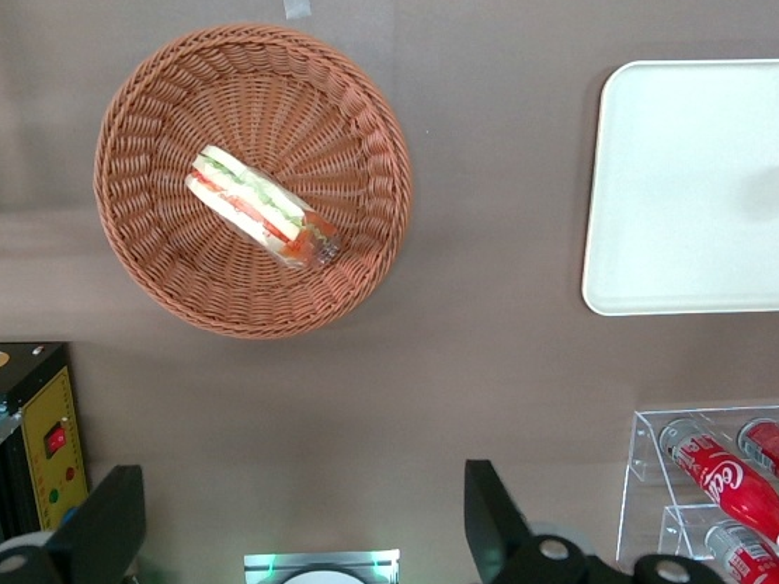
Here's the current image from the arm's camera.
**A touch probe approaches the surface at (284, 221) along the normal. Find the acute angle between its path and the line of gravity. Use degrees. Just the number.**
33

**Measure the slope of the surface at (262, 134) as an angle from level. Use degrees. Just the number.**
2

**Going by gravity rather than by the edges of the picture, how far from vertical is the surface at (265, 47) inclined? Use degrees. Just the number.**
26

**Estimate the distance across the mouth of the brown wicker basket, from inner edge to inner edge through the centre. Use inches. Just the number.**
11

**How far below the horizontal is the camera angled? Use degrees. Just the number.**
71

